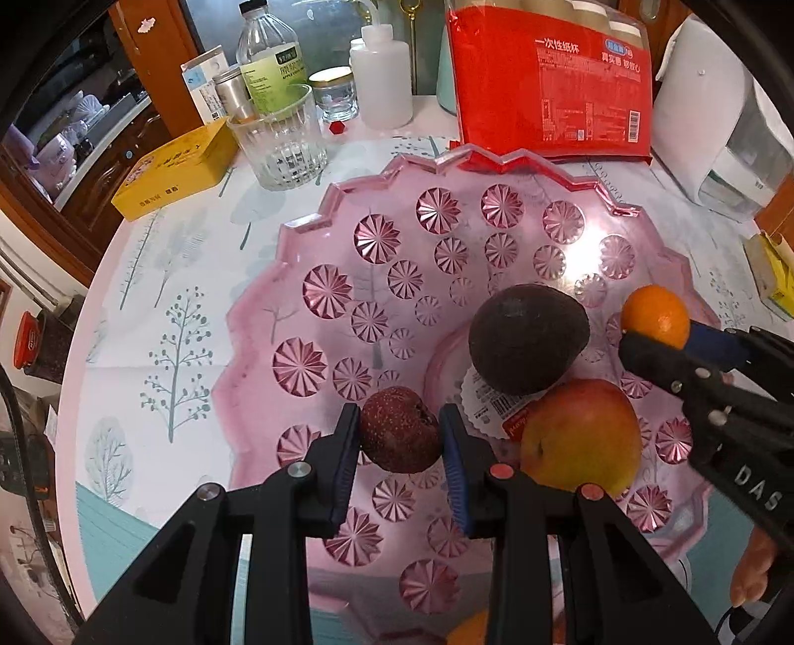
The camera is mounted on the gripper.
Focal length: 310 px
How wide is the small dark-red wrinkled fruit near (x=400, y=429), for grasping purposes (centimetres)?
2.8 cm.

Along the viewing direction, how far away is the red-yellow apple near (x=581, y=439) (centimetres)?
10.1 cm.

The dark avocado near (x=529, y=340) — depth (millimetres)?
131 mm.

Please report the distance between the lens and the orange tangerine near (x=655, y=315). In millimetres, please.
100 mm.

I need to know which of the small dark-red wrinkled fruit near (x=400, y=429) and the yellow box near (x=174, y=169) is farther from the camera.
The yellow box.

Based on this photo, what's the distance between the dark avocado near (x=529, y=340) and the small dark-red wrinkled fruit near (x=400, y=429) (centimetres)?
7.4 cm.

